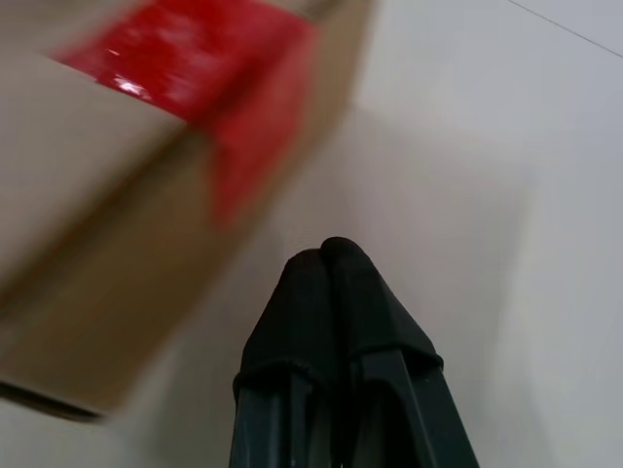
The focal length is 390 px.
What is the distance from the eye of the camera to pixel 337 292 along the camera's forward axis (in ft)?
0.231

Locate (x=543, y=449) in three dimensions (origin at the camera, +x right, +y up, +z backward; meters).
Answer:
(0.063, -0.057, -0.100)

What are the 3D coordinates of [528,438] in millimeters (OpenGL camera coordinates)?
(60, -54, -102)

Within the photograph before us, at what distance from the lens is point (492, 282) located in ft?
0.423

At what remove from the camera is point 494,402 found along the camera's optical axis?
4.21 inches

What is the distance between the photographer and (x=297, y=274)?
0.246ft

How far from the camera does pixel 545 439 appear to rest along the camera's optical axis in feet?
0.334

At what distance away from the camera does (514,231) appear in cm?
14.1

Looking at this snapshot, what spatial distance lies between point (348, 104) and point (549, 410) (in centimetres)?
12.4

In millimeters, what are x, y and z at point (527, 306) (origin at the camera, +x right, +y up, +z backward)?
(72, -24, -124)

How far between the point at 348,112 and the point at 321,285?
105 millimetres

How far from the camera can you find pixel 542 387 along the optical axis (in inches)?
4.31

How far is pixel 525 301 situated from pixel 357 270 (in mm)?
82

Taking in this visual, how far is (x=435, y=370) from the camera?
6.1cm

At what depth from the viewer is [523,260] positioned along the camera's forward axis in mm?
134
